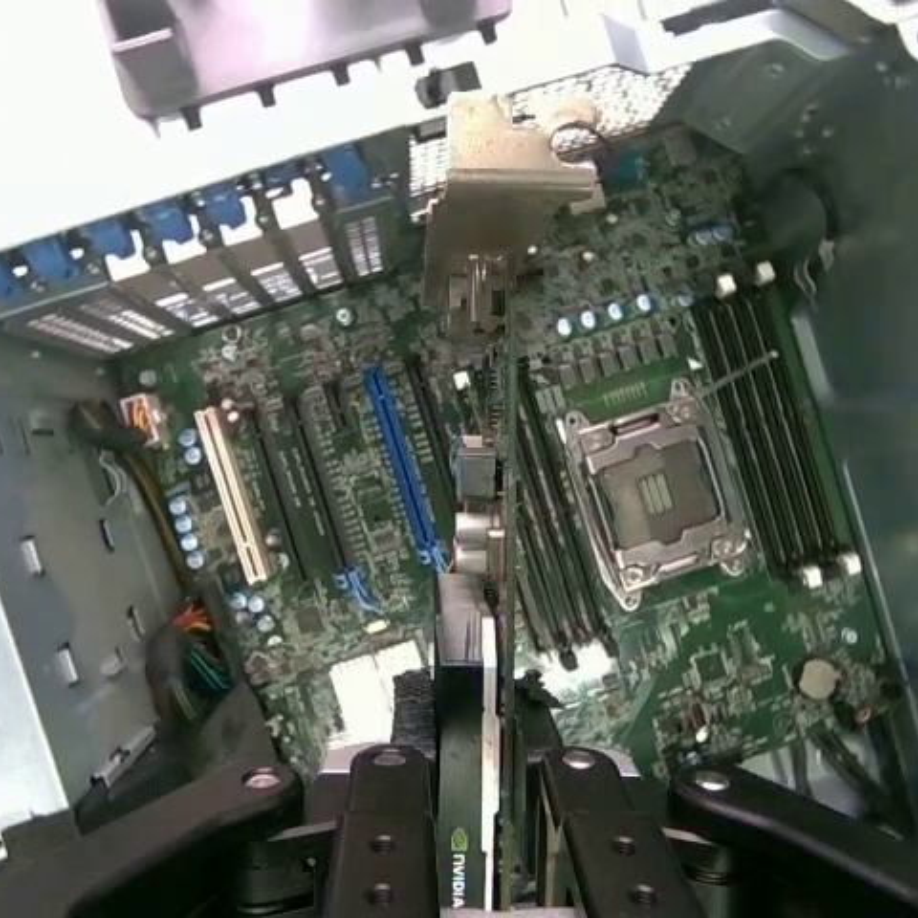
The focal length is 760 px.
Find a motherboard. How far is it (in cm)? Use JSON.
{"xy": [697, 626], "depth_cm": 37.6}
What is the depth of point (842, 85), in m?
0.264
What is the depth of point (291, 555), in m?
0.367
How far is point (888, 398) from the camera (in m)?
0.322
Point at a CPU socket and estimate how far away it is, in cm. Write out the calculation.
Location: (655, 496)
Endpoints: (630, 414), (680, 575)
Apparent size = sqrt((680 - 630)^2 + (575 - 414)^2) = 169 px
True size ≈ 8.3 cm
Depth = focal length * true size / apparent size = 760 * 8.3 / 169 = 37.3 cm
